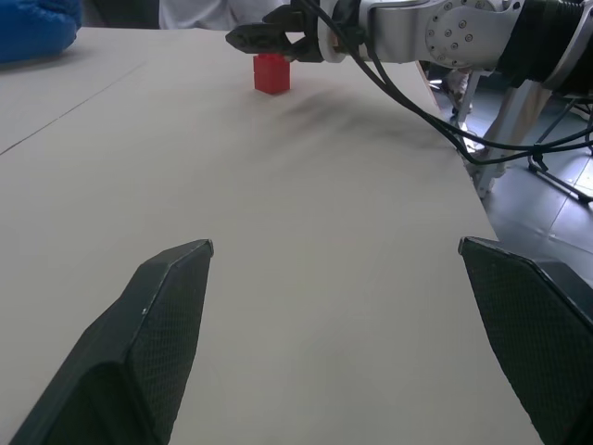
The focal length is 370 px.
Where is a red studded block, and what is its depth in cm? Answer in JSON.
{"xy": [271, 67], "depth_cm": 37.9}
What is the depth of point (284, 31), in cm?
33.5
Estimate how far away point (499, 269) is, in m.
0.08
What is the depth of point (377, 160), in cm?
28.8
